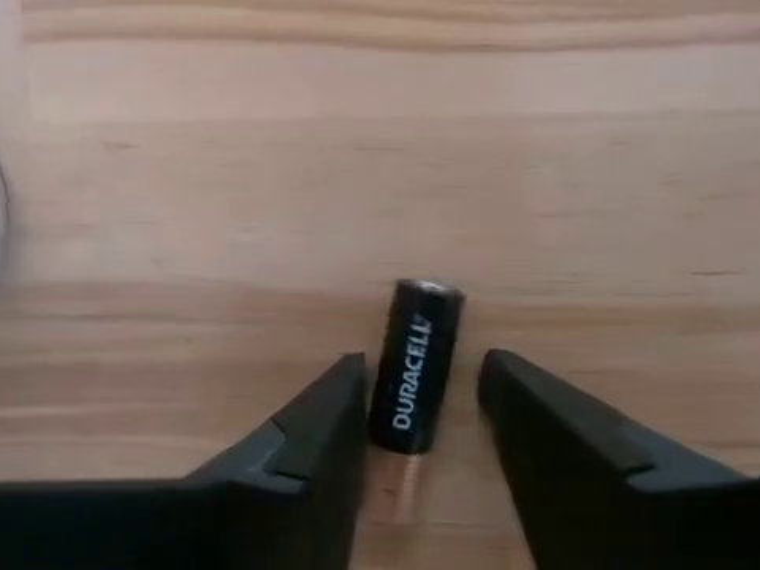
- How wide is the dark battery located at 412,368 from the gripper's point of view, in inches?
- 0.5 inches
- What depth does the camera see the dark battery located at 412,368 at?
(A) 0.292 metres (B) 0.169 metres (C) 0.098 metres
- (C) 0.098 metres
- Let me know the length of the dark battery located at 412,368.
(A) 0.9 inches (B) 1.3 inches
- (B) 1.3 inches
